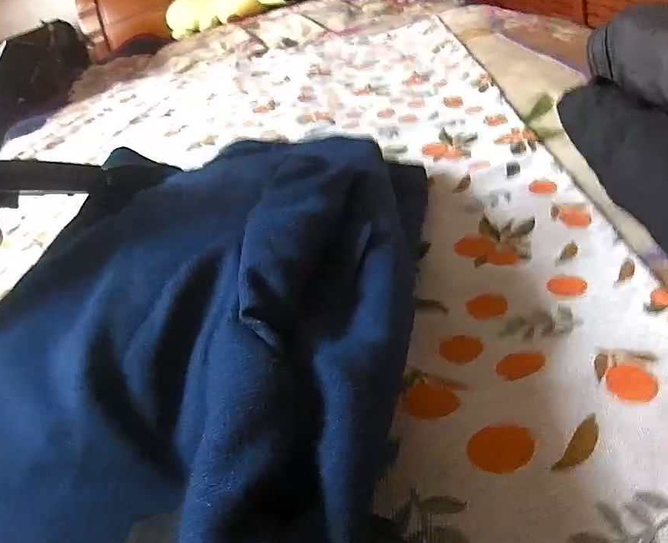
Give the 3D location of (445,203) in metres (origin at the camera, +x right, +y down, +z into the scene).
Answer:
(0.076, -0.048, 0.316)

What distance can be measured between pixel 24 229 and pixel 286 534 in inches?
21.94

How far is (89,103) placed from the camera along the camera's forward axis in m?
1.25

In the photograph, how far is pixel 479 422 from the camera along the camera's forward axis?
14.0cm

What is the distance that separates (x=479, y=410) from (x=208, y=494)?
9.7 centimetres

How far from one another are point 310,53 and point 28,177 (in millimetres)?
811

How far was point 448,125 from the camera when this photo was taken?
1.415ft

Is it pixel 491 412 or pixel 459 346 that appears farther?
pixel 459 346

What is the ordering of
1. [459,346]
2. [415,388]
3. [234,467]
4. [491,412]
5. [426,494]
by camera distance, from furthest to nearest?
[459,346]
[415,388]
[491,412]
[426,494]
[234,467]

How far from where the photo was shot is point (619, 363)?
0.486 feet

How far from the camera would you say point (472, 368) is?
0.18 metres

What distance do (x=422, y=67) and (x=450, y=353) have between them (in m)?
0.56

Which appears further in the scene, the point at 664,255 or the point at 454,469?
the point at 664,255

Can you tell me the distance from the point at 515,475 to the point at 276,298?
8.6 centimetres

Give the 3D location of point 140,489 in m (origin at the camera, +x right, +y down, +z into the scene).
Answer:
(-0.053, 0.059, 0.112)

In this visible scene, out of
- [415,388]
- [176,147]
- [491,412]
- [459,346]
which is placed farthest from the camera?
[176,147]

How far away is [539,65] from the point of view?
492 millimetres

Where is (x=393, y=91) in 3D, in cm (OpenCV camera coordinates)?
(7.9, -23.0, 56.9)

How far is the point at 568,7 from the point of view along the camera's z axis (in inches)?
34.67

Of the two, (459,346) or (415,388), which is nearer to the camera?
(415,388)

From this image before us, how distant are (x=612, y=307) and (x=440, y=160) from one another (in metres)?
0.22

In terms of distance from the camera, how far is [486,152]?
366 millimetres

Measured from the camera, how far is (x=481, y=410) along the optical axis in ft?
0.48
